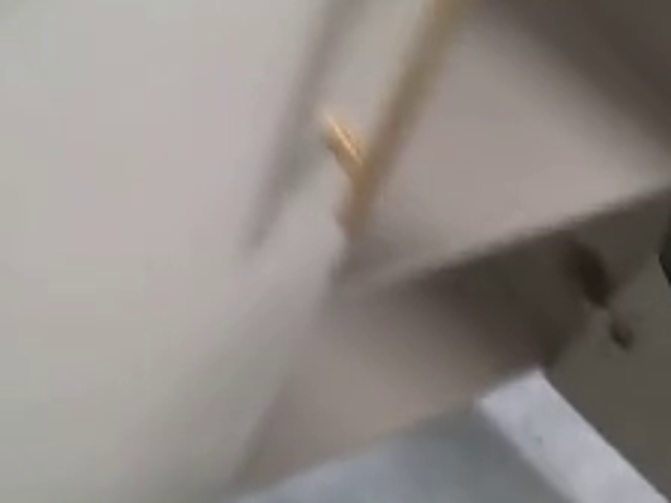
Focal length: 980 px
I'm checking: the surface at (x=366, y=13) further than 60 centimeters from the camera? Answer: No
